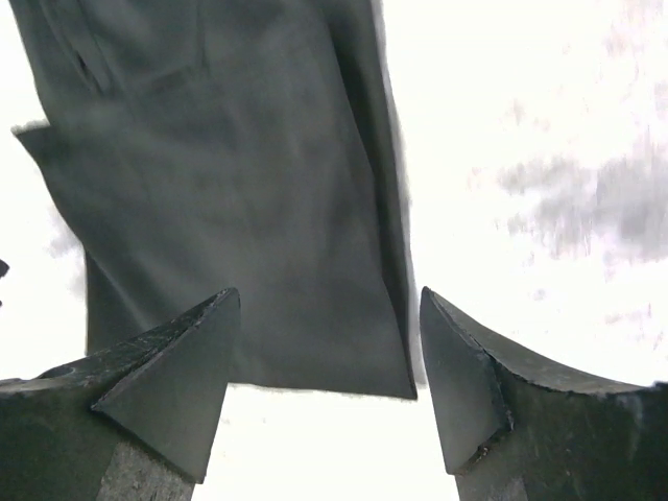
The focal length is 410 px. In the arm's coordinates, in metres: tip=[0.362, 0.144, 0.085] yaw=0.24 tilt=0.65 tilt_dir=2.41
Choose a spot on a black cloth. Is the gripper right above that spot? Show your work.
Black cloth: pixel (214, 153)
Spot straight below the gripper: (385, 244)
Gap right in the picture ~ -0.096 m
Gap up in the picture ~ 0.040 m
Picture right, in the arm's axes = (cos(yaw), sin(yaw)) = (cos(0.24), sin(0.24)) = (0.971, 0.238)
Picture up, in the arm's axes = (-sin(yaw), cos(yaw)) = (-0.238, 0.971)
Move = gap right * picture right + gap up * picture up = -0.096 * (0.971, 0.238) + 0.040 * (-0.238, 0.971) = (-0.103, 0.016) m
Goal = tip + move = (0.362, 0.144) + (-0.103, 0.016) = (0.259, 0.160) m
Length of the move = sqrt((-0.103)**2 + 0.016**2) = 0.104 m
Lined up (within 0.02 m)? 0.104 >= 0.02, so no
